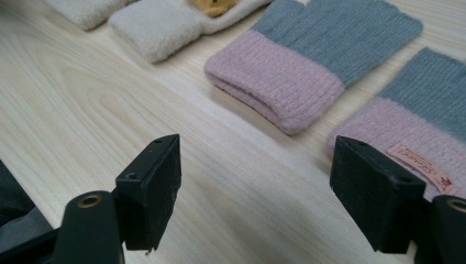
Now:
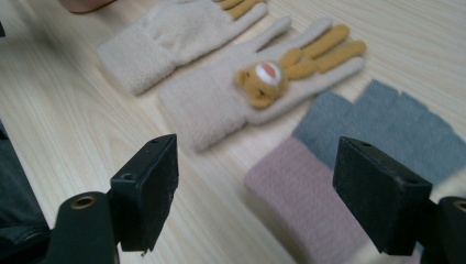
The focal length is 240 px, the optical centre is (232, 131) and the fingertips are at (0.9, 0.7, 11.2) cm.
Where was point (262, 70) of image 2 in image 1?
out of view
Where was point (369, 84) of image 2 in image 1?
out of view
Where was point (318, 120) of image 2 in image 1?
[272, 18]
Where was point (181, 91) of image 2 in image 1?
[133, 12]
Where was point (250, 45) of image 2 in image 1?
out of view
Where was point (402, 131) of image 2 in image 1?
[353, 16]
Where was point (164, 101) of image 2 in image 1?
[116, 23]
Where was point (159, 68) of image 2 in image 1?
[109, 0]
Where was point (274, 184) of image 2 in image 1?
[234, 64]
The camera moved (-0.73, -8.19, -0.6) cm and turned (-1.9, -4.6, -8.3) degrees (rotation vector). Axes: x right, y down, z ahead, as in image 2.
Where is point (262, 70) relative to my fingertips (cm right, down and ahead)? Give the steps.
Match in image 1: out of view, so can't triangulate
Estimated depth ≈ 19.8 cm
Right of the camera = (x - centre x) · depth / focal length = (262 - 232) · 19.8 / 240 = 2.5 cm
Down from the camera = (y - centre y) · depth / focal length = (70 - 131) · 19.8 / 240 = -5.0 cm
Offset = (right, down, depth) - fingertips = (2.5, -5.0, 19.8) - (0.9, 0.7, 11.2) = (1.6, -5.7, 8.6) cm
Would the fingertips close on that exact spot? no
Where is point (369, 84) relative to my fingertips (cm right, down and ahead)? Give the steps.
Match in image 1: out of view, so can't triangulate
Estimated depth ≈ 21.1 cm
Right of the camera ≈ 12.2 cm
Down from the camera ≈ -4.2 cm
Offset = (right, down, depth) - fingertips = (12.2, -4.2, 21.1) - (0.9, 0.7, 11.2) = (11.3, -4.9, 9.9) cm
Would the fingertips close on that exact spot? no
